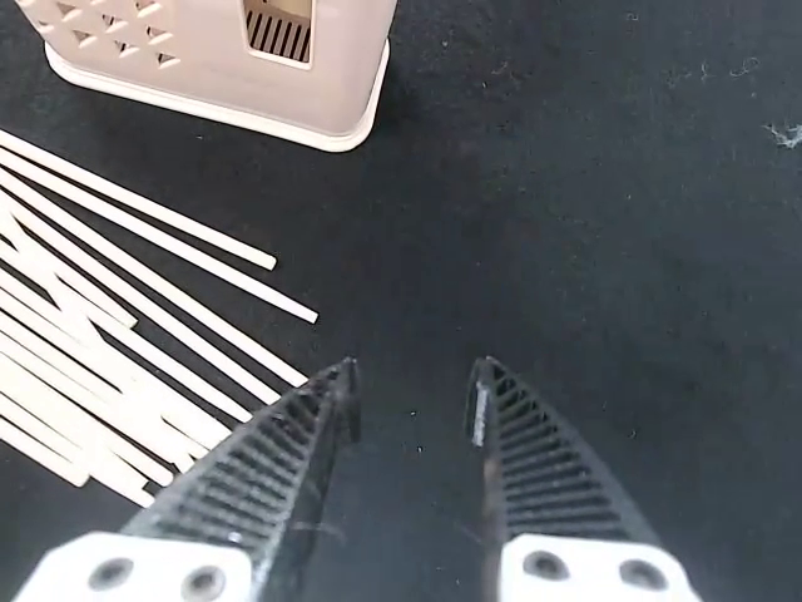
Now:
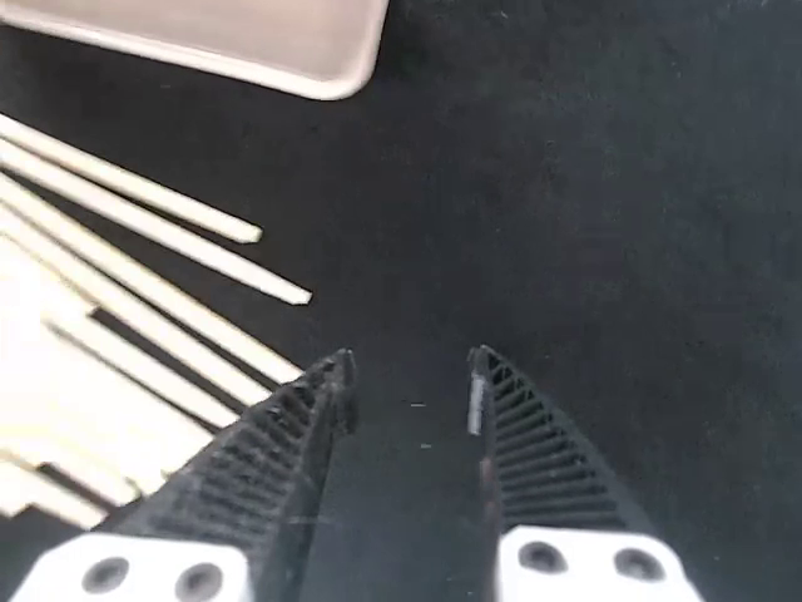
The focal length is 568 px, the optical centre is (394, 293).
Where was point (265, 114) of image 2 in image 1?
[283, 163]
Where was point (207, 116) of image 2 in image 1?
[235, 163]
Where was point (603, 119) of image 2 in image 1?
[569, 173]
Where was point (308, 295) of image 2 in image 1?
[315, 315]
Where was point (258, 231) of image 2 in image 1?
[274, 260]
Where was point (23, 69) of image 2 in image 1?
[83, 122]
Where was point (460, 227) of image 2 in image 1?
[446, 261]
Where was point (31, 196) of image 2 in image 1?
[86, 226]
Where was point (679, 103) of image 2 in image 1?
[635, 161]
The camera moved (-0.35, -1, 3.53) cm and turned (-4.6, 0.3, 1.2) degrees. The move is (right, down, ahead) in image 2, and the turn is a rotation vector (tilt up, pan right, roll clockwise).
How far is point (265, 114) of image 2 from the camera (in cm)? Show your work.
Match in image 1: (283, 163)
Lens distortion: small
Corrected for the turn = (283, 163) rotated by (4.6, -0.3, -1.2) degrees = (274, 116)
Parallax in x = 274 - 265 = 9 px, too small to triangulate
Depth ≈ 21.4 cm
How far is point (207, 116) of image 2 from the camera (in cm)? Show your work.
Match in image 1: (235, 163)
Lens distortion: small
Corrected for the turn = (235, 163) rotated by (4.6, -0.3, -1.2) degrees = (225, 117)
Parallax in x = 225 - 207 = 18 px
Pixels from centre = 225 - 394 = -169 px
Depth = (focal length × move right - pixels from centre × move ahead) / parallax = (568 × (-0.35) - (-169) × 3.53) / 18 = (-198.8 - (-596.57)) / 18 = 397.77 / 18 = 22.1 cm
